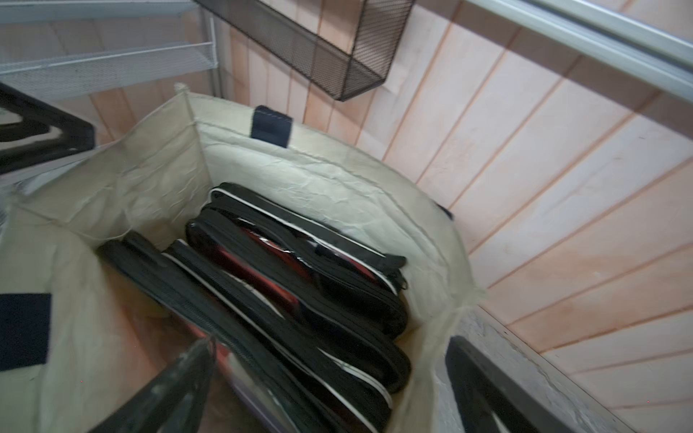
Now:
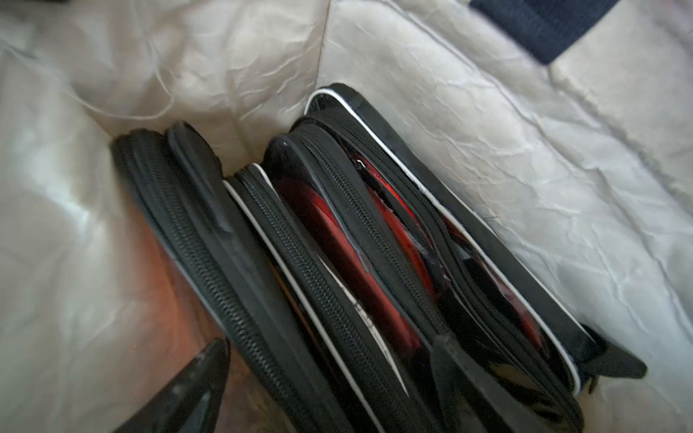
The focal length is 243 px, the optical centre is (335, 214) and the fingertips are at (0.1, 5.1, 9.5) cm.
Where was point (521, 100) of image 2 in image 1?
[293, 161]
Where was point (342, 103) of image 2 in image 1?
[224, 192]
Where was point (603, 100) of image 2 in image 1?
[312, 153]
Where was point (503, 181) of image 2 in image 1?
[314, 197]
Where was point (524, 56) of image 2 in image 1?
[279, 147]
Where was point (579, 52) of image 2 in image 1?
[294, 141]
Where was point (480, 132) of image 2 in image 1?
[290, 180]
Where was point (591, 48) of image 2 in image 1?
[296, 139]
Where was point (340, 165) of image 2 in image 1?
[224, 225]
